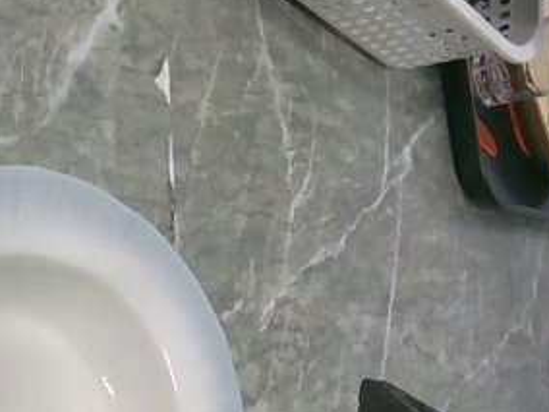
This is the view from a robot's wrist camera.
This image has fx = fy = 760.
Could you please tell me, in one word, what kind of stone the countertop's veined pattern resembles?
Marble
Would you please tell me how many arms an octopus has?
An octopus has eight arms.
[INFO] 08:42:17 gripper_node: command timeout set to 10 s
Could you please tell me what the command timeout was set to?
10 seconds
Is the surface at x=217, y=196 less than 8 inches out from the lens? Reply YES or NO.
NO.
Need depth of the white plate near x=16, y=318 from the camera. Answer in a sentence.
The distance between the camera and the white plate near x=16, y=318 comes out to 10.0 inches.
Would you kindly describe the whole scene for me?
A grey surface with pale, branching veins fills most of the view, with part of a round white dish with a pale bluish rim at the lower left. At the top right are a light-coloured basket with holes and a dark tray holding a few items. A dark object also pokes in at the bottom edge.
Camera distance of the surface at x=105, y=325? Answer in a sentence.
The camera sees the surface at x=105, y=325 at a depth of 10.8 inches.
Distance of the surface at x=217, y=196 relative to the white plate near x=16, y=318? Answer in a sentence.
In the real scene, the white plate near x=16, y=318 and the surface at x=217, y=196 are separated by 5.6 inches, point to point.
